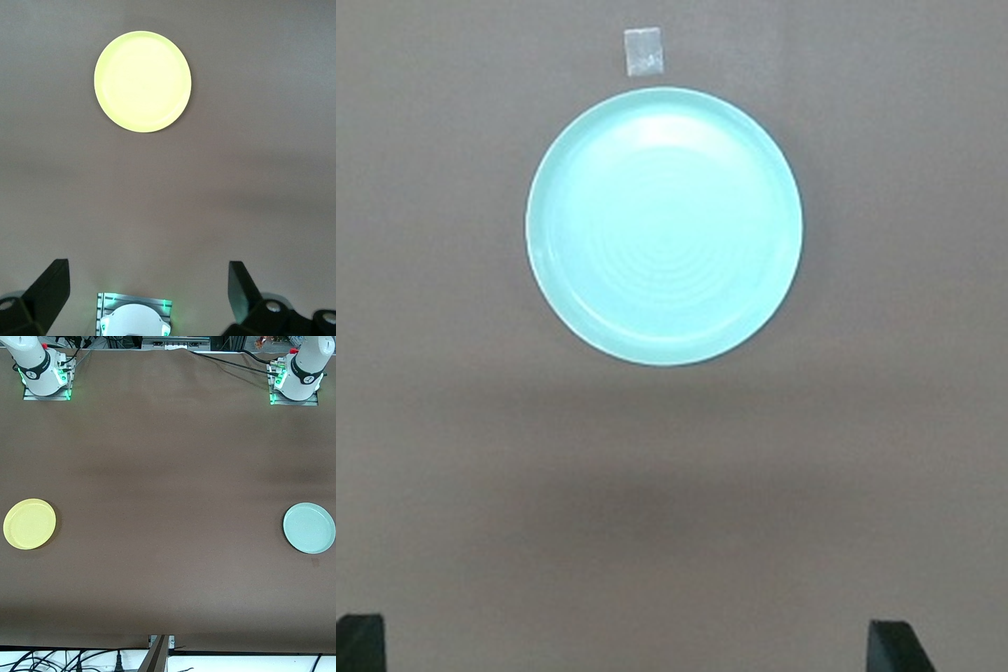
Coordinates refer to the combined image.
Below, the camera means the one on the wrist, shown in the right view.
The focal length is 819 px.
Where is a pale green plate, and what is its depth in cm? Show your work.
Position in the image: (663, 228)
Edges: (664, 87), (664, 365)
Apparent size = 365 - 87 = 278 px
Real size ≈ 18.6 cm
Depth = focal length · real size / apparent size = 819 · 18.6 / 278 = 54.8 cm
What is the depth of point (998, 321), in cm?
56.7
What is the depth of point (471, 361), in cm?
57.8
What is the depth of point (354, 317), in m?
0.574
